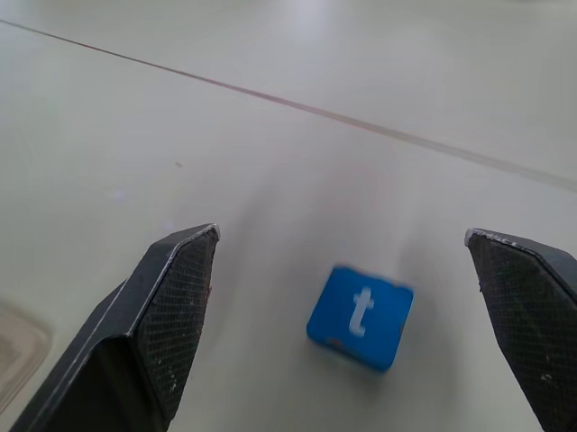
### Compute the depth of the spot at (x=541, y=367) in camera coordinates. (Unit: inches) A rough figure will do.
Roughly 3 in from the viewpoint.

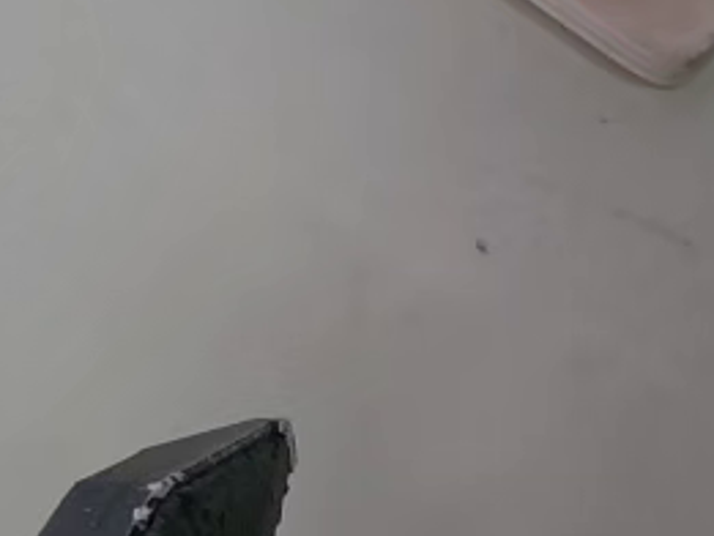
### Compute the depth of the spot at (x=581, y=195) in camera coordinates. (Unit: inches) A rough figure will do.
Roughly 6 in from the viewpoint.

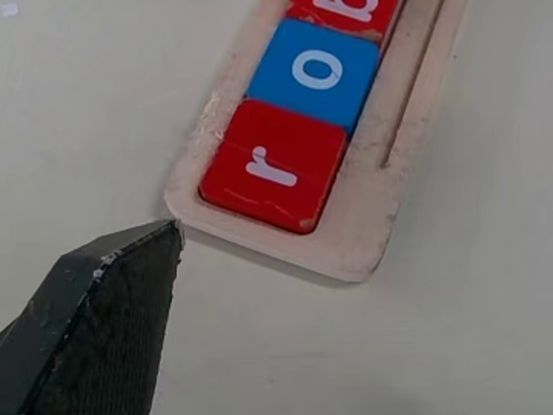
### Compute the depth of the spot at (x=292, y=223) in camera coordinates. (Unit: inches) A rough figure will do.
Roughly 6 in from the viewpoint.

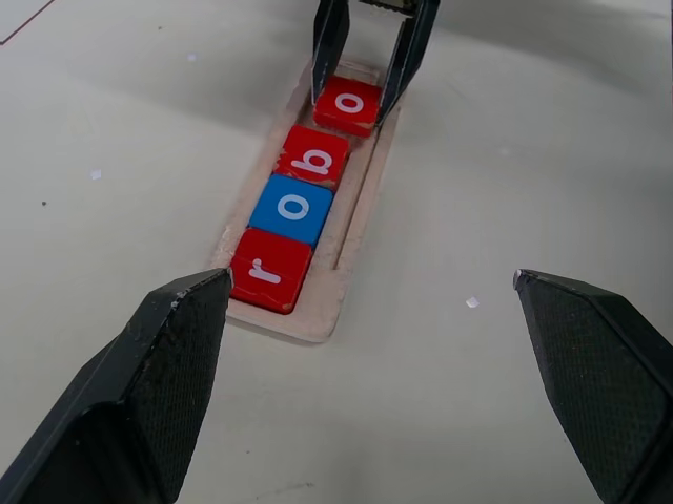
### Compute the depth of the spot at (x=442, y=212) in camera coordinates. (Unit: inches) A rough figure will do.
Roughly 8 in from the viewpoint.

